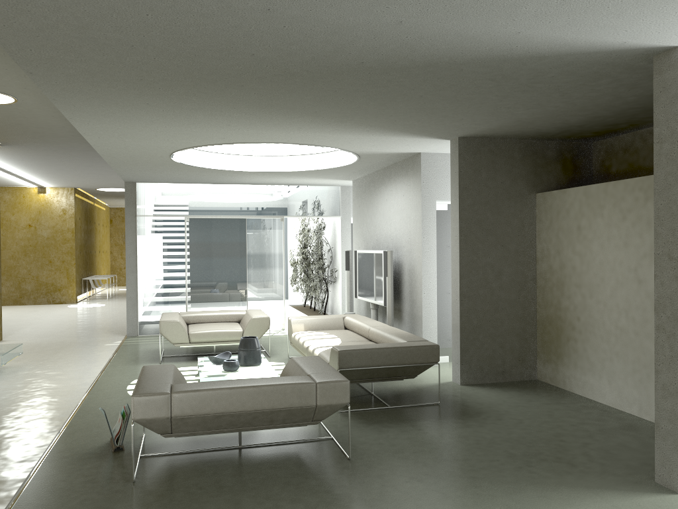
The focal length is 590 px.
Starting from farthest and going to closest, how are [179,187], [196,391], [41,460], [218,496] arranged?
[179,187] > [41,460] > [196,391] > [218,496]

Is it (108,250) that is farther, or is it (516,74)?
(108,250)

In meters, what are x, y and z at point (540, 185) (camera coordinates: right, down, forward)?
(2.28, -0.77, 6.64)

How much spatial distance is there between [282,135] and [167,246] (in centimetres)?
504

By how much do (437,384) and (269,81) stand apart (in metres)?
3.85

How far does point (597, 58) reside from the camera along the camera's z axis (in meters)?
3.74

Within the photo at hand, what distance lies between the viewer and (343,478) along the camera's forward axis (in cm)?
386

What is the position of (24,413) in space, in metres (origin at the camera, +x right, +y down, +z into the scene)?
(-2.93, 1.48, 5.46)

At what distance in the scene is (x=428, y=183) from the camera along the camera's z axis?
24.3ft

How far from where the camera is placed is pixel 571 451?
4308mm

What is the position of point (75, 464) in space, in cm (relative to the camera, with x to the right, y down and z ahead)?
(-186, 148, 415)

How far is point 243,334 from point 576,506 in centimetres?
540

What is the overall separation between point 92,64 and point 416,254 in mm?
4772

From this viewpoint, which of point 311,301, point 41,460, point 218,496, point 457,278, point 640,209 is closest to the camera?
point 218,496

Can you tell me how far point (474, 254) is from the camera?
643 centimetres

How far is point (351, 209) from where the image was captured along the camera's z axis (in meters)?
11.3

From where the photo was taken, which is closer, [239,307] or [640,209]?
[640,209]

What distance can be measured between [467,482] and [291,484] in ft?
3.69

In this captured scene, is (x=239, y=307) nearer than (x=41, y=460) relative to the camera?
No

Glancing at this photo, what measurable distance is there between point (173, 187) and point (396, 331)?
5.76 meters

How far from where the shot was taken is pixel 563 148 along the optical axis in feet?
22.0

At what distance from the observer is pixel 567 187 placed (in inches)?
265

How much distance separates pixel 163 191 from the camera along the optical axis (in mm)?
10420
